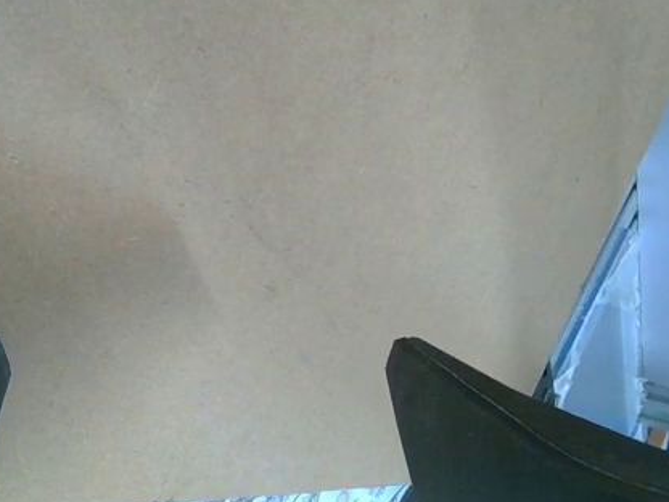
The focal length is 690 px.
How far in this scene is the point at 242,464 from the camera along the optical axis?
0.773 feet

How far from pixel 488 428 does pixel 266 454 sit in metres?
0.15

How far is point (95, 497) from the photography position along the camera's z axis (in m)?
0.19

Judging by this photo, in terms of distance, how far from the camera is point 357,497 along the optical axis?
0.32 metres

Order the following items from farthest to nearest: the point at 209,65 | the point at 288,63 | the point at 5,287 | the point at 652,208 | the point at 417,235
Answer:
1. the point at 652,208
2. the point at 417,235
3. the point at 288,63
4. the point at 209,65
5. the point at 5,287

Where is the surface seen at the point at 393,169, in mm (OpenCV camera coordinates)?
(20, -29, 259)

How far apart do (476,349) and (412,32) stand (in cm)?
17.3

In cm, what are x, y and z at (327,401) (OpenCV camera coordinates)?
(-0.4, 5.6, 26.3)

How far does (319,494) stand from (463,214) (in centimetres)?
13.3

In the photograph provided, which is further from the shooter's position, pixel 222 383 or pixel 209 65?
pixel 222 383

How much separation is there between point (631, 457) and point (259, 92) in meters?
0.14

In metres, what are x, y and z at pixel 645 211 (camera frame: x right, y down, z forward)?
(0.253, -0.032, 0.632)

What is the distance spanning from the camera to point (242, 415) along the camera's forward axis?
22.7cm

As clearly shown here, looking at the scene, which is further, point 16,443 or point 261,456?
point 261,456

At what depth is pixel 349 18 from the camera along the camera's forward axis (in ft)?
0.72

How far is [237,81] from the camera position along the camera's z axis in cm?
18.8

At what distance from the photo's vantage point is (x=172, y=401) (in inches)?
7.86

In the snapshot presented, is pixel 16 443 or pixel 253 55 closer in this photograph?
pixel 16 443

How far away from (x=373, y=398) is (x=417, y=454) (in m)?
0.16

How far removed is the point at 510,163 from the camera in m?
0.33

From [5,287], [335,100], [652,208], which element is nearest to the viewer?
[5,287]

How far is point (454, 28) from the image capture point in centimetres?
26.8

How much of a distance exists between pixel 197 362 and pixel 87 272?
2.06 inches
